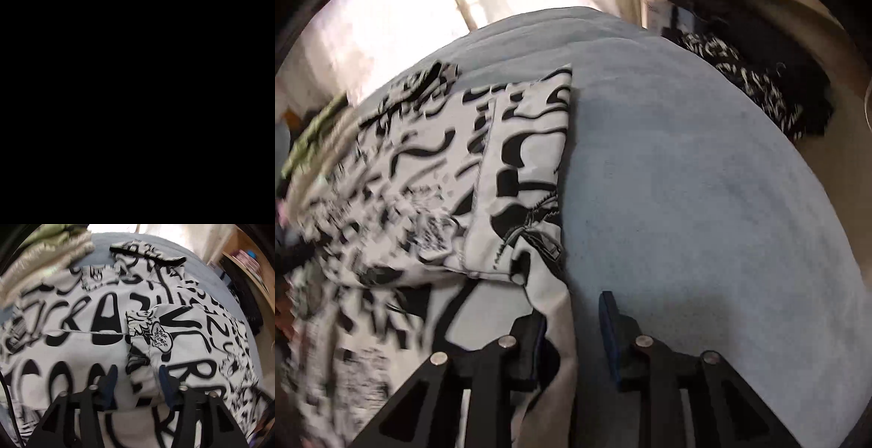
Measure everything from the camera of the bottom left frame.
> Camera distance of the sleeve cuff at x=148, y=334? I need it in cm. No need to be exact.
Around 14 centimeters
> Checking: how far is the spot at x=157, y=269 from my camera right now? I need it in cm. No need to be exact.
Around 24 centimeters
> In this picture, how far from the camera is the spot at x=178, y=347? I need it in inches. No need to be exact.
Around 6 inches
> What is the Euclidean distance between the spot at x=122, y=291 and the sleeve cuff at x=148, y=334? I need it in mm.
Around 96 millimeters
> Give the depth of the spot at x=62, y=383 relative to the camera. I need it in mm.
Around 96 millimeters
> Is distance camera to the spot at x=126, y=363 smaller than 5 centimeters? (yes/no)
No
